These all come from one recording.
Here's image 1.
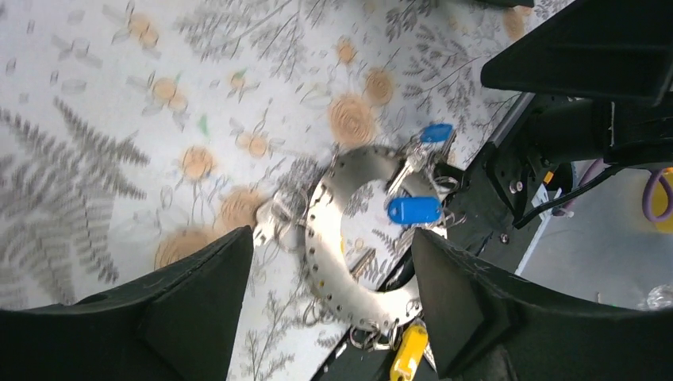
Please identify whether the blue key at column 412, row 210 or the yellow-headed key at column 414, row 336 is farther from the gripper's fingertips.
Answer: yellow-headed key
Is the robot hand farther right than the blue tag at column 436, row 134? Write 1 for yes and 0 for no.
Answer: 0
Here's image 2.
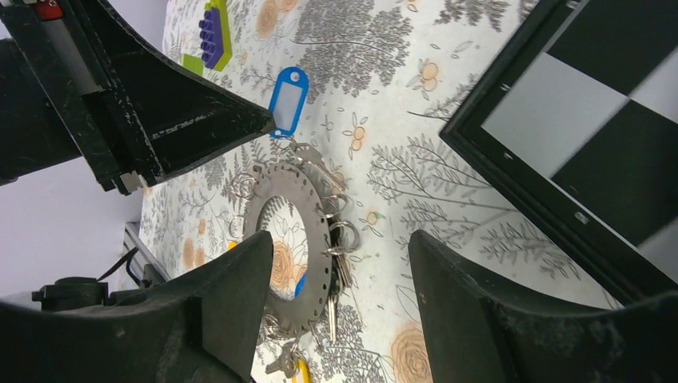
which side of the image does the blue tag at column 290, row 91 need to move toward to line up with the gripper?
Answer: right
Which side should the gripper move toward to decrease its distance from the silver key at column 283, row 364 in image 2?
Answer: left
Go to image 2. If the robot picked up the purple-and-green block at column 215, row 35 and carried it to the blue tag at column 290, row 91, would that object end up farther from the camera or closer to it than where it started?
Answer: closer
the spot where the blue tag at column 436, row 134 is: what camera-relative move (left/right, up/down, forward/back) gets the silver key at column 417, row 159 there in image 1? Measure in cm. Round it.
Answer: right: 1, up: 2, back: 1
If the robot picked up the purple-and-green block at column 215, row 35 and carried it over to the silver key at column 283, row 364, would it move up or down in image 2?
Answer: down
